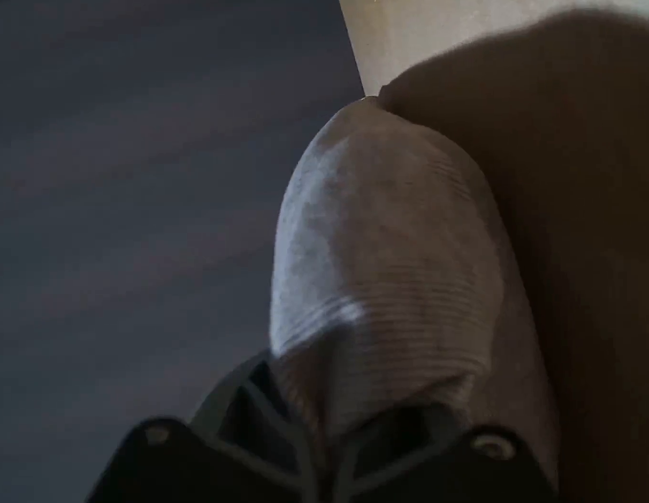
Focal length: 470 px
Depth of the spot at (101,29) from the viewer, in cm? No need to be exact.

69cm

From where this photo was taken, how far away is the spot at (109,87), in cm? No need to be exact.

72cm

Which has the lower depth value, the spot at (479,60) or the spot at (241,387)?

the spot at (241,387)

